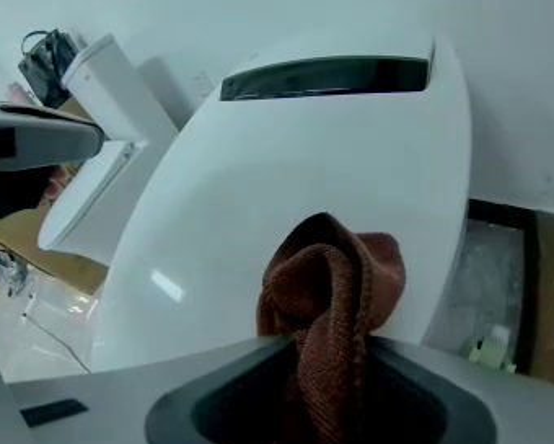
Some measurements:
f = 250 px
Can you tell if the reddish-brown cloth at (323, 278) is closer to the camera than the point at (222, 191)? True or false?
True.
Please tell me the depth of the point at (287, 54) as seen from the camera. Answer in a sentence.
Relative to the camera, the point at (287, 54) sits at a depth of 30.2 centimetres.
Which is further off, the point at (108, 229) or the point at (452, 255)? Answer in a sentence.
Seen from the camera, of the point at (108, 229) and the point at (452, 255) the further one is the point at (108, 229).
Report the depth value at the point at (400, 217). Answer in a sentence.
The point at (400, 217) appears at a camera distance of 15.8 centimetres.
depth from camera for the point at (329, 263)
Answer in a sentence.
Along the camera's viewing axis, the point at (329, 263) is 10.3 centimetres out.
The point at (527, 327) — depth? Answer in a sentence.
The point at (527, 327) appears at a camera distance of 33.9 centimetres.
